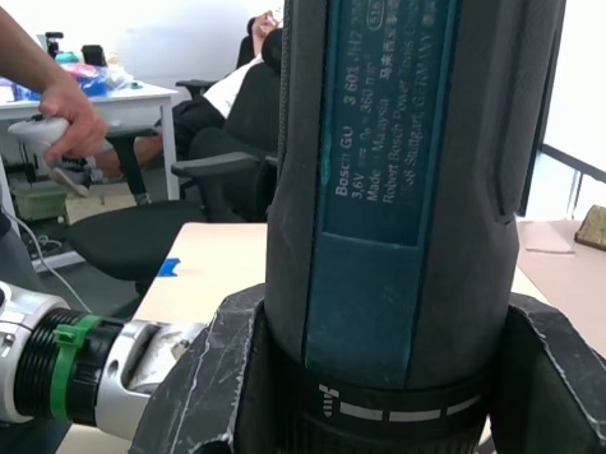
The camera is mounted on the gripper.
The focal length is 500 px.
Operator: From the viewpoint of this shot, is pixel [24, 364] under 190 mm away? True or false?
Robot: false
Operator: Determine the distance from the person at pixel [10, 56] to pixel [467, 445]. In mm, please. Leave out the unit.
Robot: 773
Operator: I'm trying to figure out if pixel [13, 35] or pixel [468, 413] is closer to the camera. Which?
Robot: pixel [468, 413]
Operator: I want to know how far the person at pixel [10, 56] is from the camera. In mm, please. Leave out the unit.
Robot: 684
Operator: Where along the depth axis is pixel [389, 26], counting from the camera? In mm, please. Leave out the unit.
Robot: 58
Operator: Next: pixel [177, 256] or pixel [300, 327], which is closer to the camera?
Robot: pixel [300, 327]
